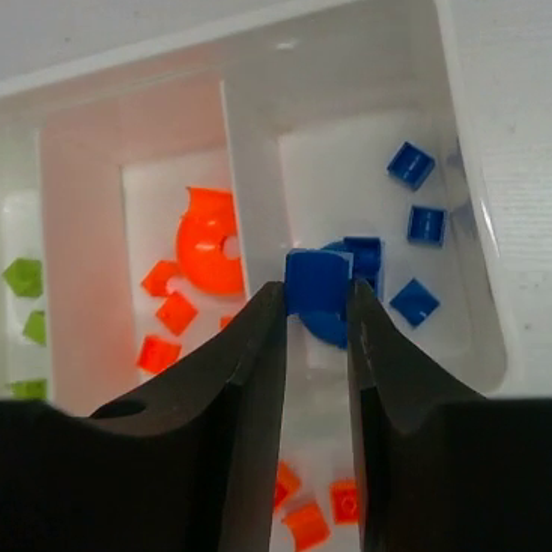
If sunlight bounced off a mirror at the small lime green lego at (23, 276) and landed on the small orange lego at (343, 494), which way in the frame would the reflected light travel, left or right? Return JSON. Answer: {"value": "right"}
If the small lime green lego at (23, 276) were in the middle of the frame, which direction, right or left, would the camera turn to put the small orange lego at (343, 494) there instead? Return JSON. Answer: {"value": "right"}
